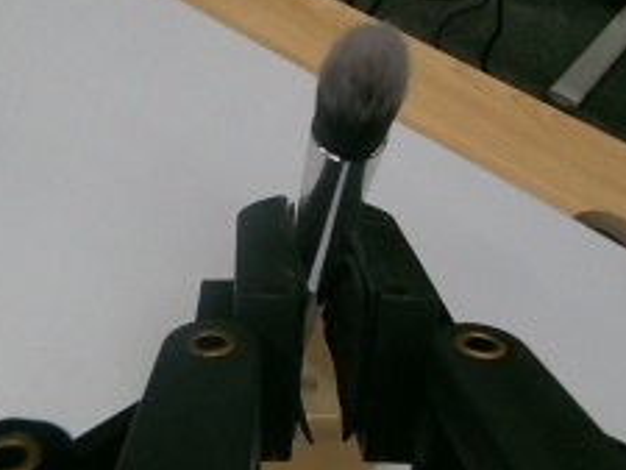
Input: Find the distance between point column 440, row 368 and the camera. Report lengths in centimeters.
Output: Roughly 7.1 centimeters.
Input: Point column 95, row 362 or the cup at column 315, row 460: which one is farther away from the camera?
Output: Point column 95, row 362.
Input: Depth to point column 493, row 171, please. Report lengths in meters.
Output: Roughly 0.397 meters.
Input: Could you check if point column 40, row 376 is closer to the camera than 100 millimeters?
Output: No.
